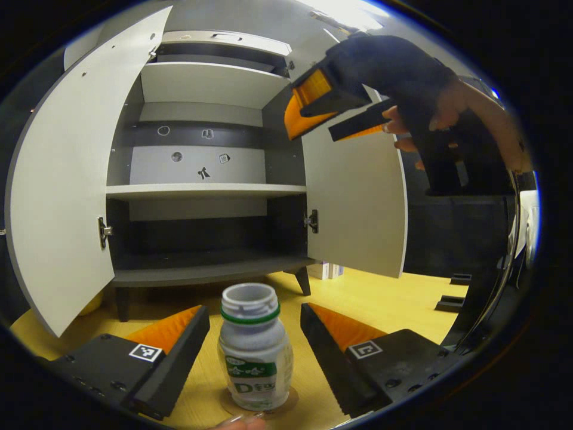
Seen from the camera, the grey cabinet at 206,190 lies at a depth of 36.8cm.
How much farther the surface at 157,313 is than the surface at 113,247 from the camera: 5.5cm.
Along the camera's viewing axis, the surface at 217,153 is 63.3cm out.
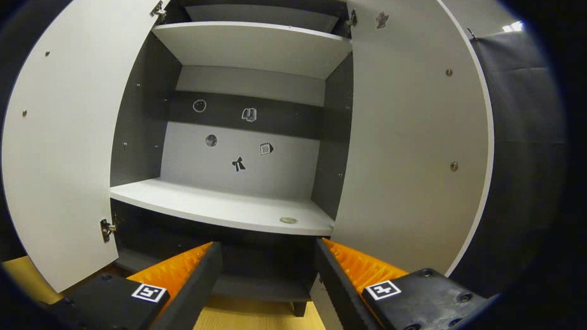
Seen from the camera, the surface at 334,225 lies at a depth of 36.2cm.
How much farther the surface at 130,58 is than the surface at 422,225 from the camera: 9.2cm.
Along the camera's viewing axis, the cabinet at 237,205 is 44.5cm out.
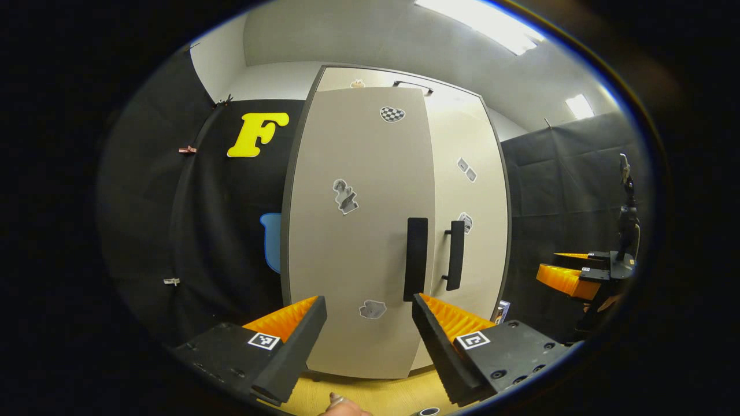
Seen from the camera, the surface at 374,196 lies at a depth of 28.0cm.
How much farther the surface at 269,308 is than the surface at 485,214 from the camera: 32.4cm.
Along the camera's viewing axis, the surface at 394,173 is 28.3cm out.
